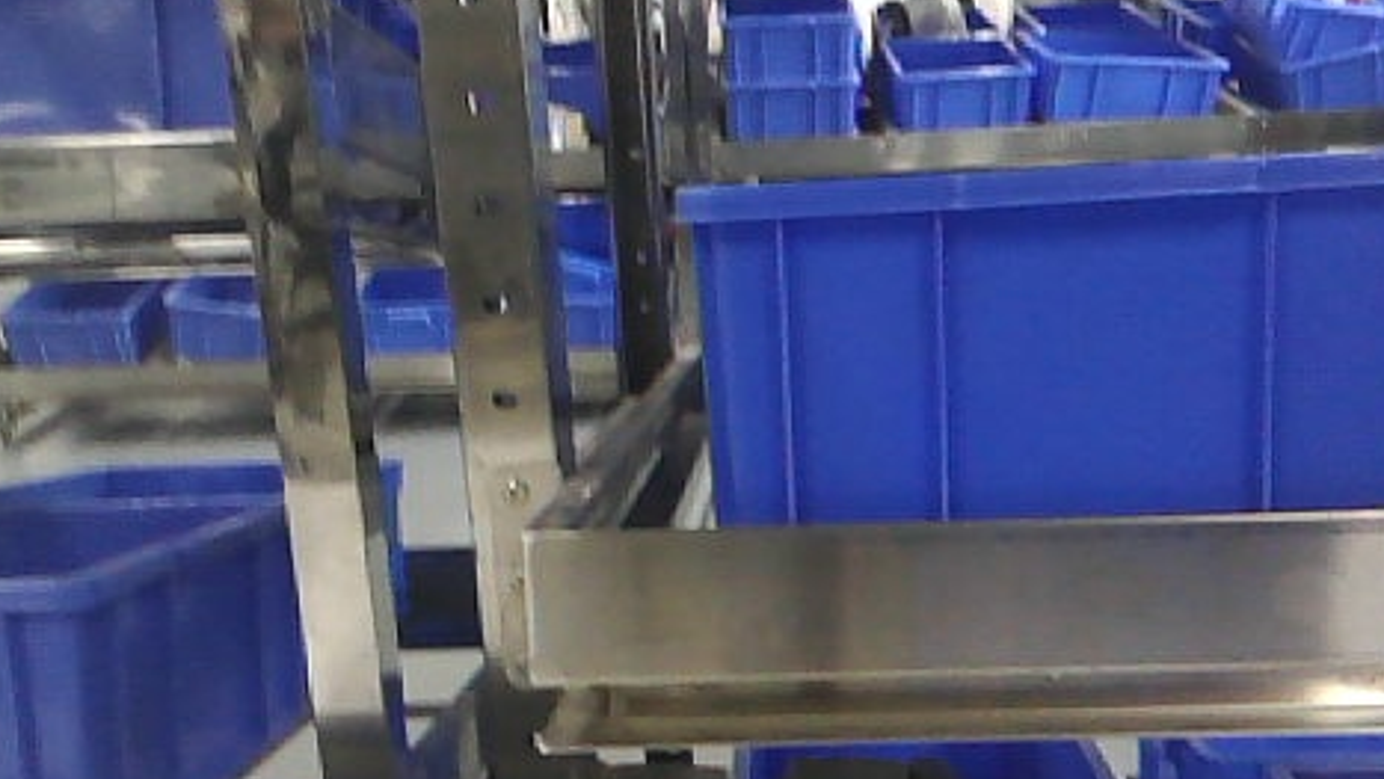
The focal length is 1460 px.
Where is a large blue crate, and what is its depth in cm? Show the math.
Position in the image: (1237, 333)
Opposite edges: (1105, 167), (1122, 511)
Apparent size = √((1122 - 1105)² + (511 - 167)²) = 344 px
Physical size ≈ 14.8 cm
Depth = focal length × physical size / apparent size = 1460 × 14.8 / 344 = 62.8 cm
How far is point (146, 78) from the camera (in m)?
1.076
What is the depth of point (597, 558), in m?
0.638
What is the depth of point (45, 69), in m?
1.076
